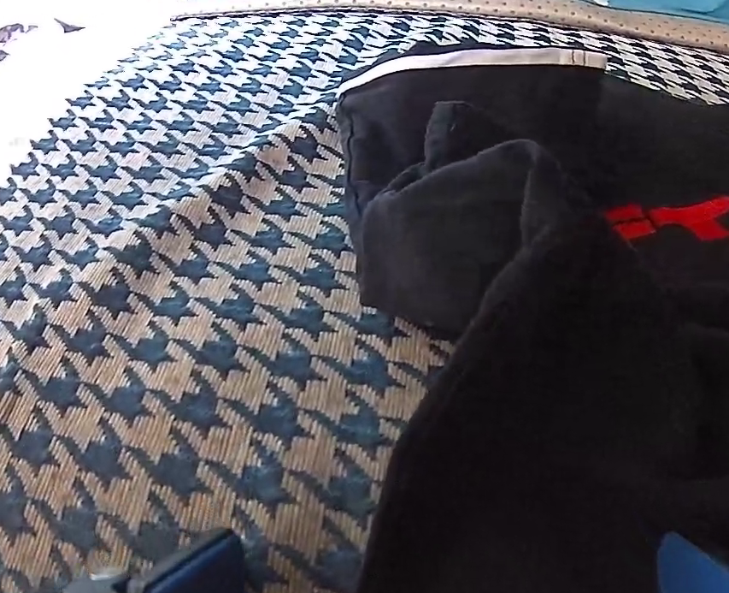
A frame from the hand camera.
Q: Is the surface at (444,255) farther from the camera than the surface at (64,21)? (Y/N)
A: N.
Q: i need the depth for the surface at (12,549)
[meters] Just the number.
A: 0.145
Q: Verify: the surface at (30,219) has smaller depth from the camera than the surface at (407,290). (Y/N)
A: N.
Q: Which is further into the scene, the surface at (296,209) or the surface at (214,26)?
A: surface at (214,26)
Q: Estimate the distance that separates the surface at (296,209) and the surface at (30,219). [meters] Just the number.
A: 0.123
